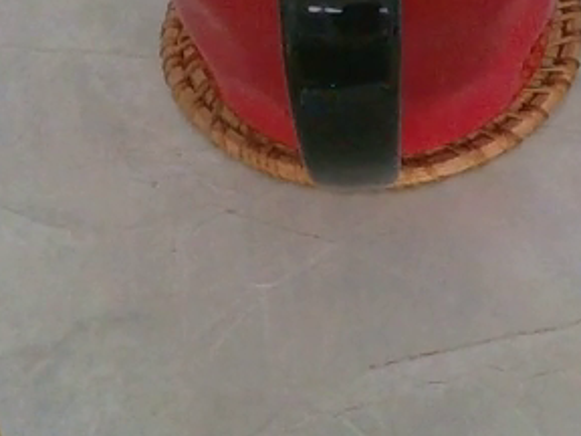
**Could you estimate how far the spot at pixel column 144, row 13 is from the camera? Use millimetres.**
216 mm

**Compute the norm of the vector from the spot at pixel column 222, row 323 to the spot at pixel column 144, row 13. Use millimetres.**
97 mm

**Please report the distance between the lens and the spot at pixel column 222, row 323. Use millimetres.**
163 mm

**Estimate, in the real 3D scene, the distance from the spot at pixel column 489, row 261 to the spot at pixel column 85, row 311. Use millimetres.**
83 mm

